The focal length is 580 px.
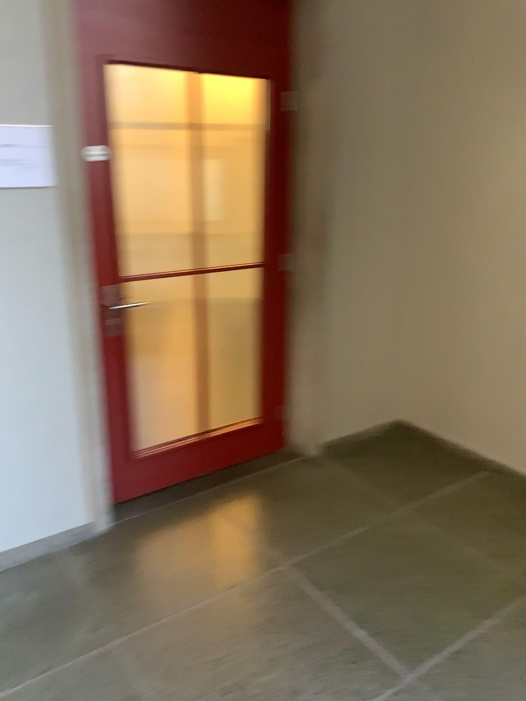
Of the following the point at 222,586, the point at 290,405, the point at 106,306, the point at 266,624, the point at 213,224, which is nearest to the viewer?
the point at 266,624

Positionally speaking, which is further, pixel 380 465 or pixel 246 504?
pixel 380 465

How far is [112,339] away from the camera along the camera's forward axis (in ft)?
8.74

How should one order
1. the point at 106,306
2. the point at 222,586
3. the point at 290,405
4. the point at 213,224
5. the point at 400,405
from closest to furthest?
the point at 222,586 < the point at 106,306 < the point at 213,224 < the point at 290,405 < the point at 400,405

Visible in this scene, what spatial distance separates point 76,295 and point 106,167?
554mm

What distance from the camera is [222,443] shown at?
3.18m

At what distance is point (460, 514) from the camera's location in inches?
109

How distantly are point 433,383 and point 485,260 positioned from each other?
2.55 feet

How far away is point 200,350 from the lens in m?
2.96

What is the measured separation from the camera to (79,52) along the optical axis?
7.44ft

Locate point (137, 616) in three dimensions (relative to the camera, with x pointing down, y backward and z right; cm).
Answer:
(100, -213, -46)

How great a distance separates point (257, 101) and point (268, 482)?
1.91 meters

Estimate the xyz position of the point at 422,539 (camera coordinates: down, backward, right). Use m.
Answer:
(0.88, -2.60, 0.71)

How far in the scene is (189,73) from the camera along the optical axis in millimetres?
2564

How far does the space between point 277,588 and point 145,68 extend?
219cm

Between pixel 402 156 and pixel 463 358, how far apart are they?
45.5 inches

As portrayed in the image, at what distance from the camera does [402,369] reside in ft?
11.5

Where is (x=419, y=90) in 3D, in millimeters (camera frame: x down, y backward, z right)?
(-1329, -3066, 828)

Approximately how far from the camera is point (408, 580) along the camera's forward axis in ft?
7.66

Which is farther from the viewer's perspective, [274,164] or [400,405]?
[400,405]

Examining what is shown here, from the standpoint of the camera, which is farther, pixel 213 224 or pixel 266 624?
pixel 213 224

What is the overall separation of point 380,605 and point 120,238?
1.84 metres

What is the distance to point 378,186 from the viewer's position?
325 centimetres
